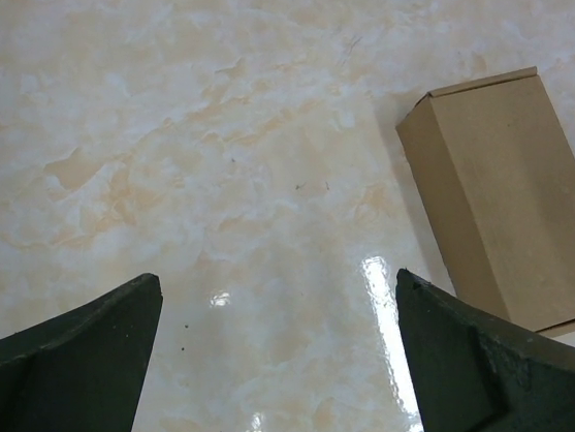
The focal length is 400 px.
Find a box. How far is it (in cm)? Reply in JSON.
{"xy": [510, 207], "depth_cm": 27.2}
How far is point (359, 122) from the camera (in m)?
0.33
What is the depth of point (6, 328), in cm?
27.6
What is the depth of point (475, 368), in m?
0.09
